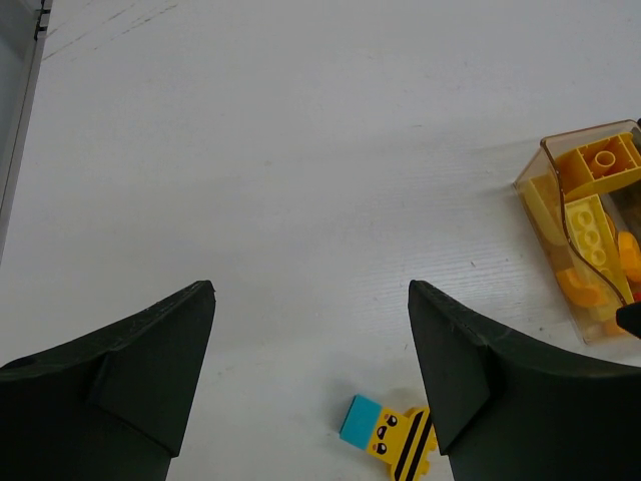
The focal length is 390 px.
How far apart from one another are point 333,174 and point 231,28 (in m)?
0.226

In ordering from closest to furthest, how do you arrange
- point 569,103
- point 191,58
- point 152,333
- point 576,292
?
point 152,333
point 576,292
point 569,103
point 191,58

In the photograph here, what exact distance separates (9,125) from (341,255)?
0.377 m

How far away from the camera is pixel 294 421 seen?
0.971 ft

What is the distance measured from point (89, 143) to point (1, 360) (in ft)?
0.700

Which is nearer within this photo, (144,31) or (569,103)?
(569,103)

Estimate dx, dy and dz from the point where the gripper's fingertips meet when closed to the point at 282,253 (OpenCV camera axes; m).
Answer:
(-0.030, -0.010, 0.195)

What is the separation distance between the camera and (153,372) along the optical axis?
98 mm

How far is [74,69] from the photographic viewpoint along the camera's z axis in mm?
431

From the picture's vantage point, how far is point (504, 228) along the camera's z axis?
345mm

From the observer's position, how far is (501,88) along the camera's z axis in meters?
0.400

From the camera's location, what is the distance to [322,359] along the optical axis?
0.312 metres

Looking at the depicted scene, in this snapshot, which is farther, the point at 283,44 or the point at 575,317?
the point at 283,44

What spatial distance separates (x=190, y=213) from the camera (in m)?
0.361

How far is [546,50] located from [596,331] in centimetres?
29.8

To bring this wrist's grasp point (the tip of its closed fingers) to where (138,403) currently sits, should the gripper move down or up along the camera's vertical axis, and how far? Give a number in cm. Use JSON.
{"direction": "down", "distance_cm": 2.0}

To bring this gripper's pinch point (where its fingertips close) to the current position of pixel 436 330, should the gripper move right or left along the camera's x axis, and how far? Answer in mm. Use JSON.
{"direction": "right", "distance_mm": 38}

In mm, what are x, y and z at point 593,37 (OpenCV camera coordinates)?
(292, -226, 420)

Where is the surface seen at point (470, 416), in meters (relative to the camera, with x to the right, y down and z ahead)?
(0.033, 0.038, 0.087)

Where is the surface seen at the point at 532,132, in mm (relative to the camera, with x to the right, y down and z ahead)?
(204, -111, 380)

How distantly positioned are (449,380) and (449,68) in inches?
15.55

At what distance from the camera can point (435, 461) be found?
280 mm

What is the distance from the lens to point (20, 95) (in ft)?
1.394

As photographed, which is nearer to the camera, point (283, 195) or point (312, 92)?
point (283, 195)

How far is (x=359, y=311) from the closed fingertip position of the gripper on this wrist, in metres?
0.182

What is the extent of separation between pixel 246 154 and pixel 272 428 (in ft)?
0.806

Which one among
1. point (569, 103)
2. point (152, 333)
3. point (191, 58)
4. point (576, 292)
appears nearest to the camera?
point (152, 333)
